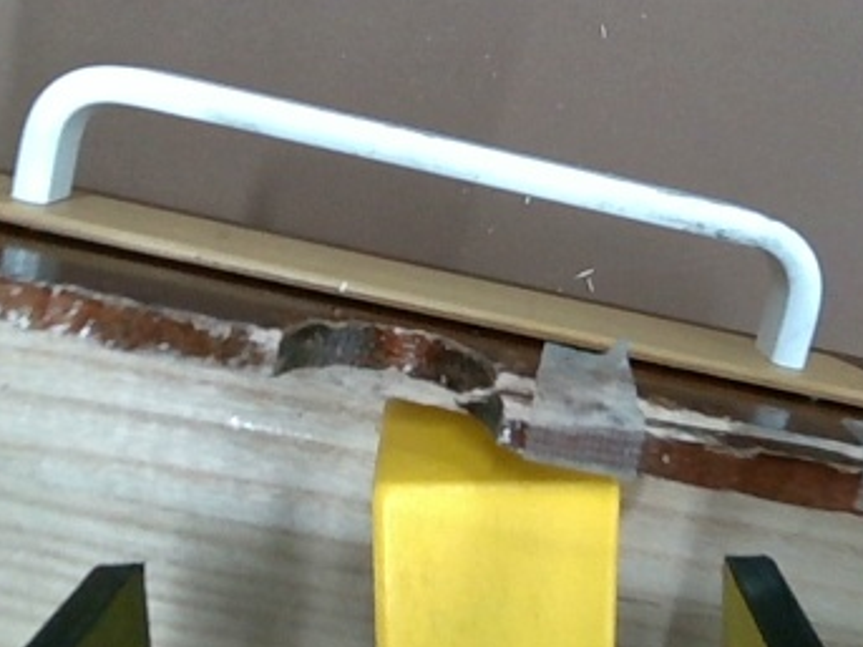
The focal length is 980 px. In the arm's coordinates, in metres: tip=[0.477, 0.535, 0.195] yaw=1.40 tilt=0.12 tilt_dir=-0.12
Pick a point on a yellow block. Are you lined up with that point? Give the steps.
Yellow block: at (491, 545)
Where the gripper would land: (443, 505)
Offset right in the image ≈ 0.010 m
Offset up in the image ≈ -0.008 m
Image right, in the arm's axes = (cos(yaw), sin(yaw)) = (cos(1.40), sin(1.40)) = (0.170, 0.985)
Image up, in the arm's axes = (-sin(yaw), cos(yaw)) = (-0.985, 0.170)
Move = offset right × image right + offset up × image up = 0.010 × (0.170, 0.985) + (-0.008) × (-0.985, 0.170) = (0.010, 0.008) m
Goal = tip + move = (0.477, 0.535) + (0.010, 0.008) = (0.487, 0.543) m
Distance to move = √(0.010² + 0.008²) = 0.013 m
Lined up (within 0.02 m)? 0.013 < 0.02, so yes
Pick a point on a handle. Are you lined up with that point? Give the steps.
Handle: at (51, 137)
Where the gripper would land: (443, 505)
Offset right in the image ≈ -0.075 m
Offset up in the image ≈ 0.069 m
Image right, in the arm's axes = (cos(yaw), sin(yaw)) = (cos(1.40), sin(1.40)) = (0.170, 0.985)
Image up, in the arm's axes = (-sin(yaw), cos(yaw)) = (-0.985, 0.170)
Move = offset right × image right + offset up × image up = -0.075 × (0.170, 0.985) + 0.069 × (-0.985, 0.170) = (-0.081, -0.062) m
Goal = tip + move = (0.477, 0.535) + (-0.081, -0.062) = (0.396, 0.473) m
Distance to move = √((-0.081)² + (-0.062)²) = 0.102 m
Lined up (within 0.02 m)? 0.102 ≥ 0.02, so no
